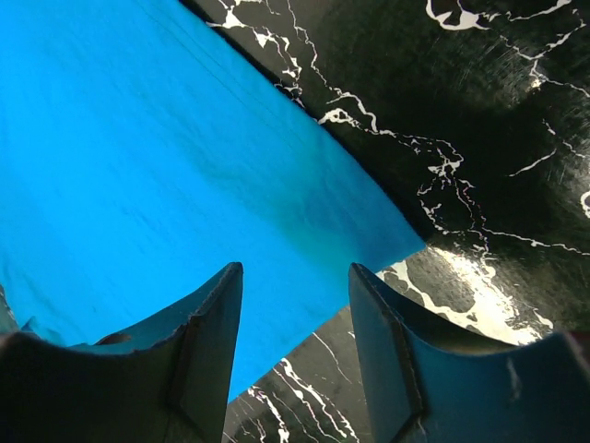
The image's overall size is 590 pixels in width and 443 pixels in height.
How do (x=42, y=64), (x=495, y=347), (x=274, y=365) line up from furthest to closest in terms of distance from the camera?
1. (x=42, y=64)
2. (x=274, y=365)
3. (x=495, y=347)

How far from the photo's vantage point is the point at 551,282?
0.134 meters

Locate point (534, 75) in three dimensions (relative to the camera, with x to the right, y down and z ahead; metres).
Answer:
(0.076, -0.049, 0.115)

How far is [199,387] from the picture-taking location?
0.086 m

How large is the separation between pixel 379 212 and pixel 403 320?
0.257 feet

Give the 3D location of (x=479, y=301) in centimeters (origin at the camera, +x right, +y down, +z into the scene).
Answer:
(7.7, 3.2, 15.3)

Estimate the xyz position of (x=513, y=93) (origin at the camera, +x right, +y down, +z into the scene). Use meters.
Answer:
(0.072, -0.044, 0.120)

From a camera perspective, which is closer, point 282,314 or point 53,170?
point 282,314

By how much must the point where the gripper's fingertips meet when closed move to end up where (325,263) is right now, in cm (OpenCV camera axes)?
(1.6, 0.0, 4.0)

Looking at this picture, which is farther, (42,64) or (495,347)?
(42,64)

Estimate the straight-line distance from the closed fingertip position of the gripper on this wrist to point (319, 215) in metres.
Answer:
0.041

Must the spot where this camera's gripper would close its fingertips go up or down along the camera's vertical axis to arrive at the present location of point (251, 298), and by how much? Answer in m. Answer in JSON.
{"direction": "down", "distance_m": 0.028}

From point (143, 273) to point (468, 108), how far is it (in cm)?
27.7

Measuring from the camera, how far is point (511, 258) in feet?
0.458

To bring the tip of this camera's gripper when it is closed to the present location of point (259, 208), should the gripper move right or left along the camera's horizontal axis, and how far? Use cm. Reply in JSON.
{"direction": "left", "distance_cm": 2.0}

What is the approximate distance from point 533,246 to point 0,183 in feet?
1.766

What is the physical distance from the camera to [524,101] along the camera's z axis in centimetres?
11.9

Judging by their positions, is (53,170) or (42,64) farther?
(53,170)

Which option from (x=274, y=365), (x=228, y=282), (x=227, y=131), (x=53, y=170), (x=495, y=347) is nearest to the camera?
(x=495, y=347)

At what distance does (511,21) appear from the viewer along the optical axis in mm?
114

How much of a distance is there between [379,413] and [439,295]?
0.080m

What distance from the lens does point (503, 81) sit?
0.396ft

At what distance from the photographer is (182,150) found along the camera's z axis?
0.222 metres

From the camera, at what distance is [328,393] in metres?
0.231

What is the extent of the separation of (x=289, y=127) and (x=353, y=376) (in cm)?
14.6

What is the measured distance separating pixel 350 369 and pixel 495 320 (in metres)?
0.091

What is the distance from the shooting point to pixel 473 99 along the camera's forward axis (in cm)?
12.7
